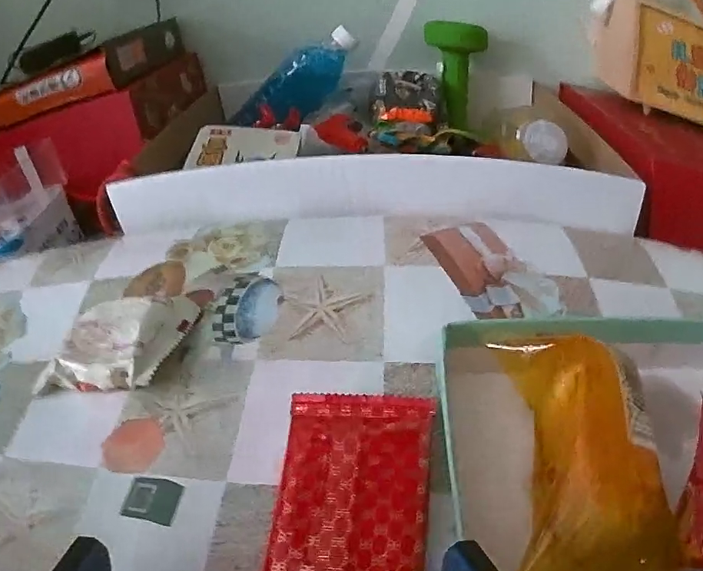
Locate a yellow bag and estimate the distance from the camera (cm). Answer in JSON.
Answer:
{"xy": [590, 465], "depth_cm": 12.7}

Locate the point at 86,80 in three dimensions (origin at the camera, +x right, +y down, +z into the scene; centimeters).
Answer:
(-24.9, -22.9, 39.8)

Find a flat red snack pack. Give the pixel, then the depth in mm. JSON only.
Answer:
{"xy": [344, 546], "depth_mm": 139}

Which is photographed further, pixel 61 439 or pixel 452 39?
pixel 452 39

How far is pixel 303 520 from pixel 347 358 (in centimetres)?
8.7

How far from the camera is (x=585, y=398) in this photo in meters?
0.142

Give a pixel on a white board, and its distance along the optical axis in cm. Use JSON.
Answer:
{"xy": [371, 189], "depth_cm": 32.4}

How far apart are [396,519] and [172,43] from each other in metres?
0.587

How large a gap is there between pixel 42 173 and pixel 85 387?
35.6 cm

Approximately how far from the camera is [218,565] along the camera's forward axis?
14.2 centimetres

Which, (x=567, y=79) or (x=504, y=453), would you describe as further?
(x=567, y=79)

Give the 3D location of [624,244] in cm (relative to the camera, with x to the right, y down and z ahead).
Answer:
(18.8, -4.0, 29.0)

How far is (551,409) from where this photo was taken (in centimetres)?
15.3

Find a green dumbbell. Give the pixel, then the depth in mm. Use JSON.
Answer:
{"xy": [456, 54], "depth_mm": 498}

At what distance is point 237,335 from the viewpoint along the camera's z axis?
23.6cm

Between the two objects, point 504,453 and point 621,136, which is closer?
point 504,453

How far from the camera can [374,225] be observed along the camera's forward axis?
0.987ft

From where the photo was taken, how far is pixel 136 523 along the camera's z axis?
0.507 feet

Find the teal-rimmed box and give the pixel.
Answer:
(452, 407)

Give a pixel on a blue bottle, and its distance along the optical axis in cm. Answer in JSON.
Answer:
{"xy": [294, 70], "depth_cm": 49.6}

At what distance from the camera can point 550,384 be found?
0.517 feet

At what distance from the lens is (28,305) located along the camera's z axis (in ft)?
0.893

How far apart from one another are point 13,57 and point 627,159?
715 millimetres
